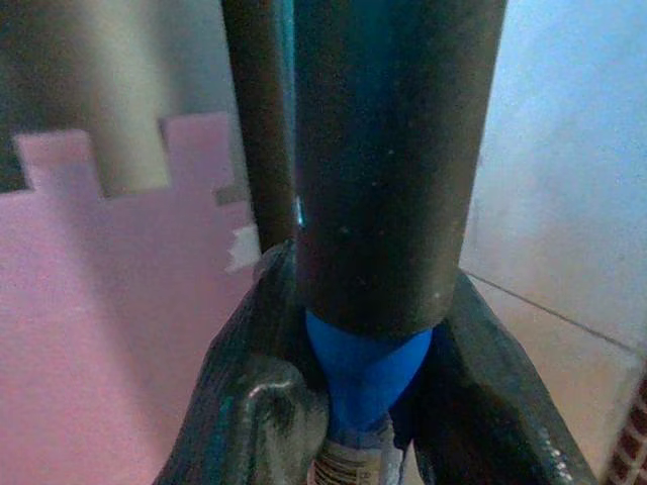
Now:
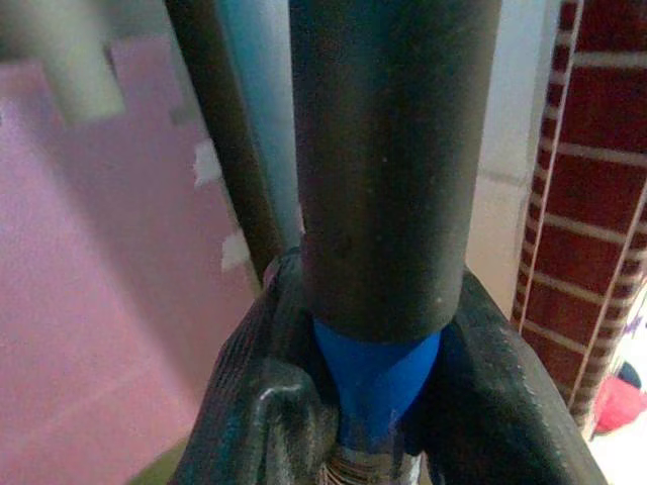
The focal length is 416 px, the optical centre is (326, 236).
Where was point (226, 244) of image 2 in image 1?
hidden
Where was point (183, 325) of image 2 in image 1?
hidden
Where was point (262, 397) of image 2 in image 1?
on the gripper
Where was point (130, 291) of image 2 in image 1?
[138, 378]
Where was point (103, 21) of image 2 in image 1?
[164, 96]
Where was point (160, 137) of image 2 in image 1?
[201, 216]
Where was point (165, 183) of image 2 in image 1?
[197, 264]
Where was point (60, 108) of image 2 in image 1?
[101, 180]
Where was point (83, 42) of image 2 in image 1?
[139, 116]
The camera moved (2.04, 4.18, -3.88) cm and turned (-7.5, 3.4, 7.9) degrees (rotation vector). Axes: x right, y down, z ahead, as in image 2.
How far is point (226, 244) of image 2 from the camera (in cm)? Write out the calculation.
Same point in image 1: hidden, so can't triangulate
Estimated depth ≈ 42.9 cm
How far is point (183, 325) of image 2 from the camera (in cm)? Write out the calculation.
Same point in image 1: hidden, so can't triangulate
Estimated depth ≈ 42.1 cm
